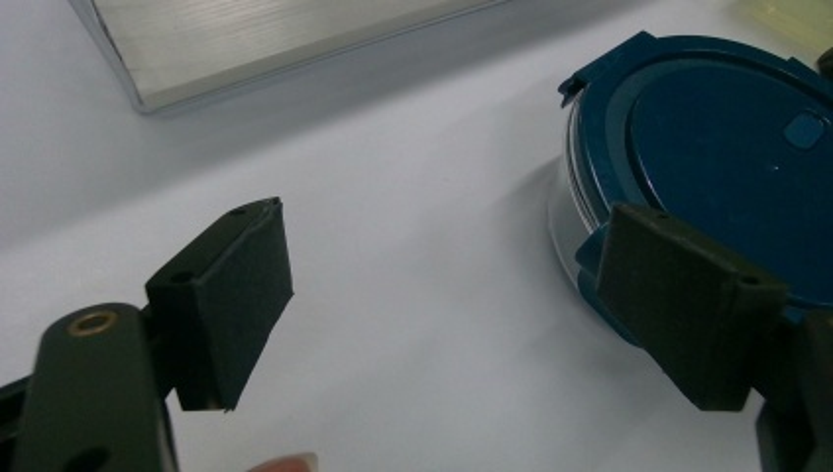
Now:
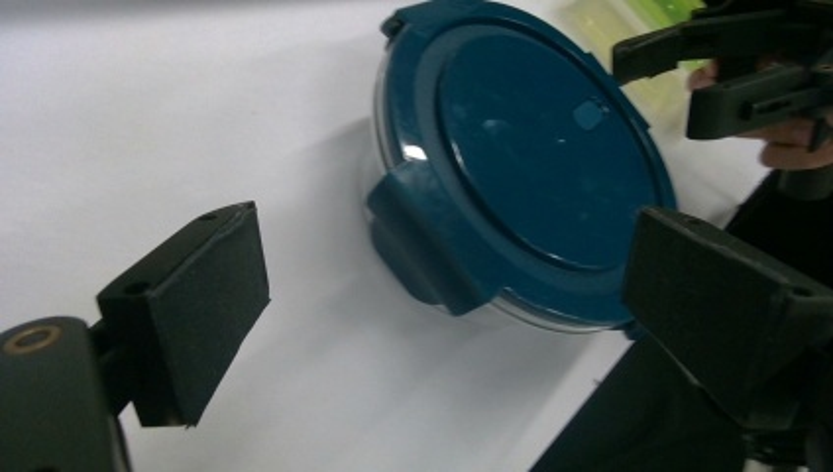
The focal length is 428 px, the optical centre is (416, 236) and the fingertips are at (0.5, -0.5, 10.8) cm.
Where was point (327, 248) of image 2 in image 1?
[525, 296]
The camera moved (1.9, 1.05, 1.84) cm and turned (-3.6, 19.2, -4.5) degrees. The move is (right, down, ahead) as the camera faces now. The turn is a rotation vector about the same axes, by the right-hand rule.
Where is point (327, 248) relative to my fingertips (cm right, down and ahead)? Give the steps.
Match in image 1: (525, 296)
Lens distortion: small
With the camera's turn undone = (525, 296) rotated by (3.6, -19.2, 4.5) degrees = (375, 270)
Shift in x = 375 - 327 = 48 px
Pixels from centre = 375 - 416 = -41 px
Depth = (focal length × move right - pixels from centre × move ahead) / shift = (428 × 1.9 - (-41) × 1.84) / 48 = (813.2 - (-75.44)) / 48 = 888.64 / 48 = 18.5 cm
Right of the camera = (x - centre x) × depth / focal length = (327 - 416) × 18.5 / 428 = -3.8 cm
Down from the camera = (y - centre y) × depth / focal length = (248 - 236) × 18.5 / 428 = 0.5 cm
From the fingertips = (right, down, depth) - fingertips = (-3.8, 0.5, 18.5) - (0.5, -0.5, 10.8) = (-4.3, 1.0, 7.7) cm
Would the fingertips close on that exact spot? no
